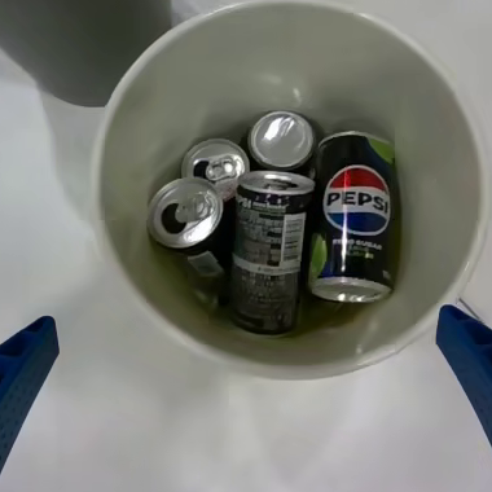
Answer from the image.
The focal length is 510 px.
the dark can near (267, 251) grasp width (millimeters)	46
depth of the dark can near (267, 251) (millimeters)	330
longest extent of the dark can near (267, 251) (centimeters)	10.9
